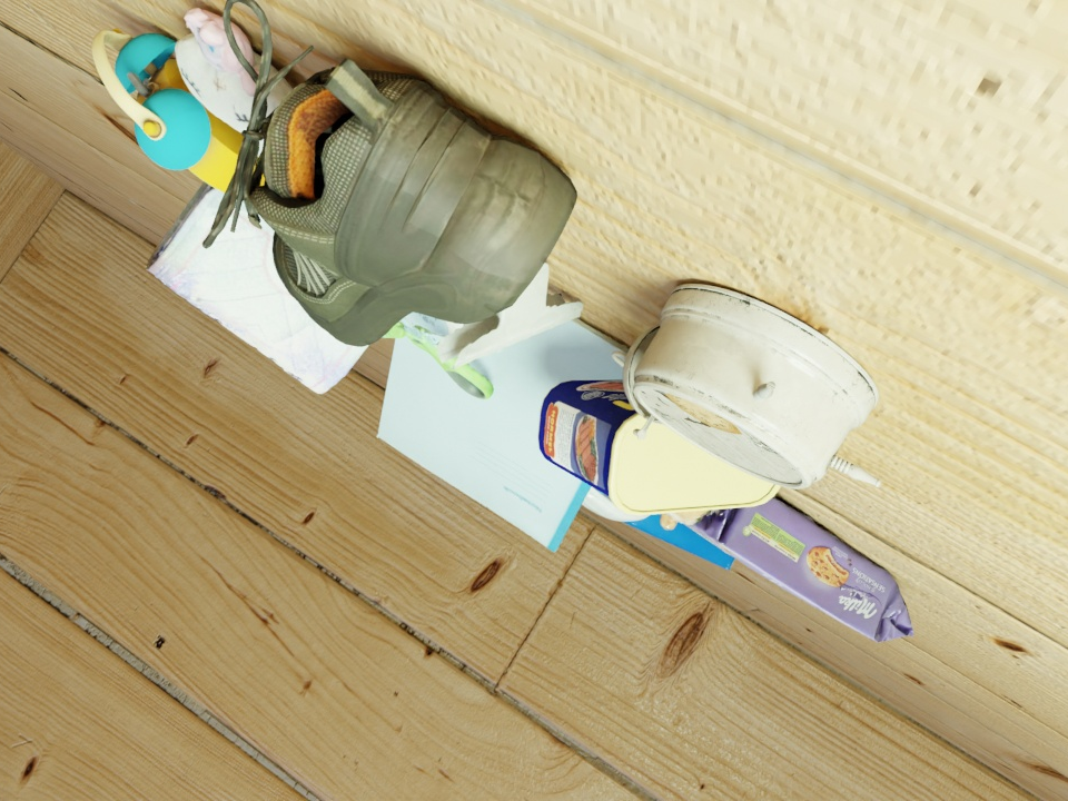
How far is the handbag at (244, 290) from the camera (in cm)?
72.7
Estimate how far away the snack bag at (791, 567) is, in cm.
83.7
